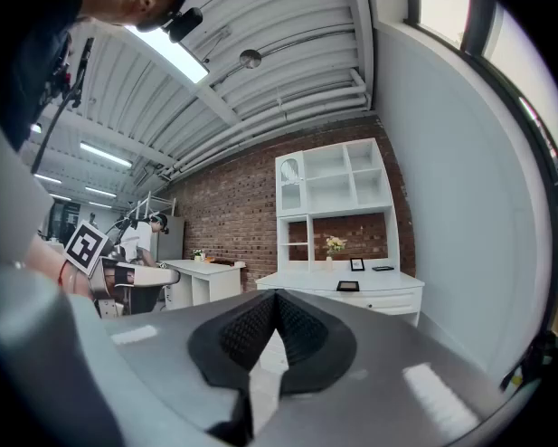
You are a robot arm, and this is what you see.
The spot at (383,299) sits 55 centimetres from the camera.
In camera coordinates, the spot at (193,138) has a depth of 204 centimetres.
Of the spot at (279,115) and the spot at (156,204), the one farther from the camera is the spot at (156,204).
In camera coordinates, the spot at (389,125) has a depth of 107 centimetres.
